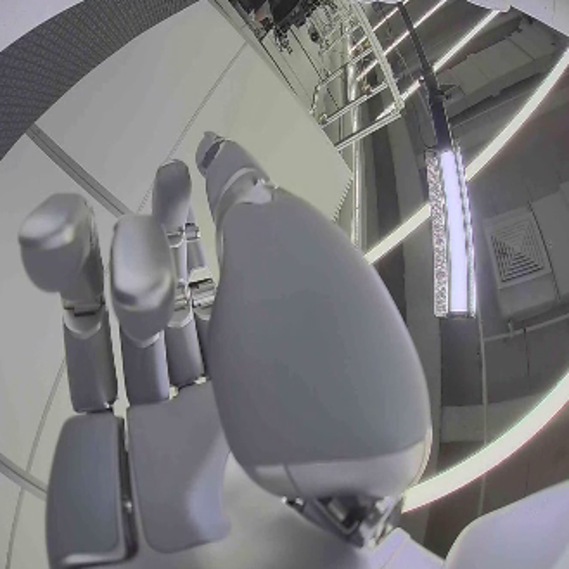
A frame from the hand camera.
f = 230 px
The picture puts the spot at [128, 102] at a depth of 716 mm.
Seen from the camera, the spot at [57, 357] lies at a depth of 682 mm.
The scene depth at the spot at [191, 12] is 750 mm.
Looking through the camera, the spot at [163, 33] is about 712 mm away.
